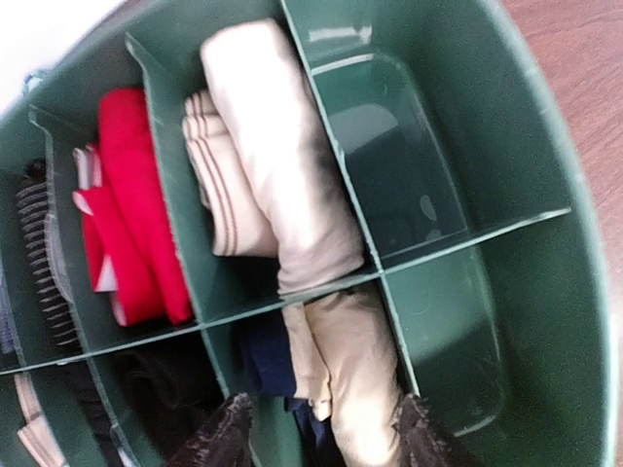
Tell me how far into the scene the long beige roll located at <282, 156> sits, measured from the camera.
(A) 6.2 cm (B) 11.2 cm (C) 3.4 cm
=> B
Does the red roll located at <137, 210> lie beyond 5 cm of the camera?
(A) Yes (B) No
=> A
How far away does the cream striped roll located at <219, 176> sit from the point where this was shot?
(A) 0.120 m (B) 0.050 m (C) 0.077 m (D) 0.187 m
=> A
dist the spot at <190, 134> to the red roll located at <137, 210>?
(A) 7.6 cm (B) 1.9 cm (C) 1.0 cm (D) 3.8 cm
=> D
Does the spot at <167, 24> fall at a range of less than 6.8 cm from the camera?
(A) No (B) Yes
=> A
